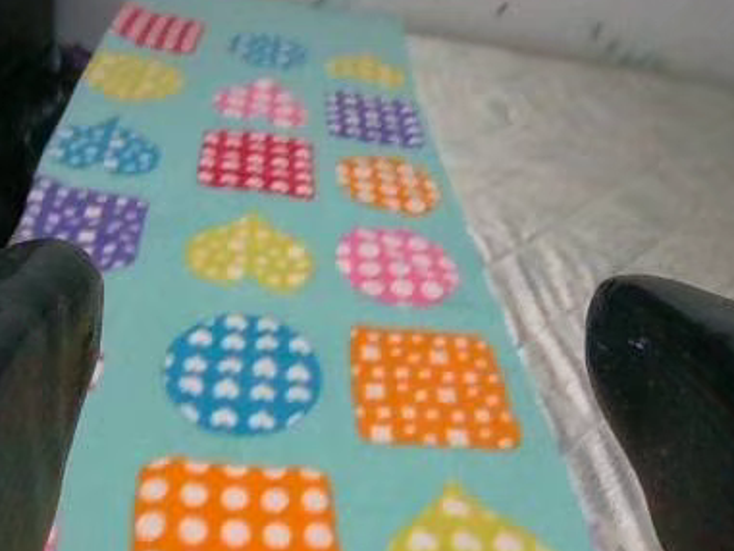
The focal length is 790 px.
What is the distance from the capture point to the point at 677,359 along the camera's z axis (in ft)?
0.280

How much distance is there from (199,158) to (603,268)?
0.460 m

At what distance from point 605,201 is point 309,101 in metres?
0.400

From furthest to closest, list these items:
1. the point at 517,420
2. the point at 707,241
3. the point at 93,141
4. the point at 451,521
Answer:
the point at 707,241 > the point at 93,141 > the point at 517,420 > the point at 451,521

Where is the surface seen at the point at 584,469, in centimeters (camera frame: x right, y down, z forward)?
(16.6, 14.9, 62.5)

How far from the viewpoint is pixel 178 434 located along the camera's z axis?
55.7cm

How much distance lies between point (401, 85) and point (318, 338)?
0.580 meters

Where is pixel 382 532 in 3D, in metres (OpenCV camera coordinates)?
(0.009, 0.173, 0.533)

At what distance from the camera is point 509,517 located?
0.569m

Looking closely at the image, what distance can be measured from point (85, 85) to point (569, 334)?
0.623 meters

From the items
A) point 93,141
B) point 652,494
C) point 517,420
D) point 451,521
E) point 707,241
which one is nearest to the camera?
point 652,494

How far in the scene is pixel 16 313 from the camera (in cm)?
7.4

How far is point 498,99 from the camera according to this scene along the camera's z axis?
1.200 metres

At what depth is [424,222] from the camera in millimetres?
865

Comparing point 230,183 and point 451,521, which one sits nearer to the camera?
point 451,521

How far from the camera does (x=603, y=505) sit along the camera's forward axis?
0.601 meters

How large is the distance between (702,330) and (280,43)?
1.148 metres

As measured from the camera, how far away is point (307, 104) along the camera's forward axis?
1025mm

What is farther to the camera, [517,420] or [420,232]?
[420,232]

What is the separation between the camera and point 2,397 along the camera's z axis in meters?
0.066

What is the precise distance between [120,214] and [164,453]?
0.295m

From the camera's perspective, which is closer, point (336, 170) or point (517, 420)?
point (517, 420)

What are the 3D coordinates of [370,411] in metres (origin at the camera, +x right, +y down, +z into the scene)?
(0.002, 0.107, 0.622)
